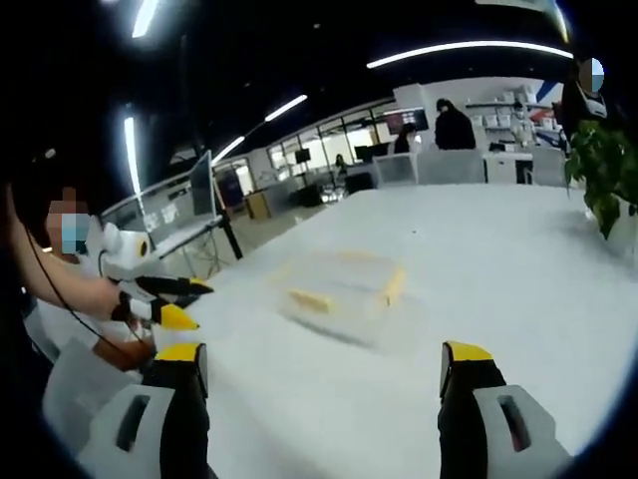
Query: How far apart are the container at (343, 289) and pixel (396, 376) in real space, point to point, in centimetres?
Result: Roughly 19.8 cm.
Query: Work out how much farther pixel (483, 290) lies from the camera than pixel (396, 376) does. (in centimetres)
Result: Roughly 6.0 cm.
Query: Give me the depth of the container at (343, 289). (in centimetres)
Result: Roughly 37.0 cm.
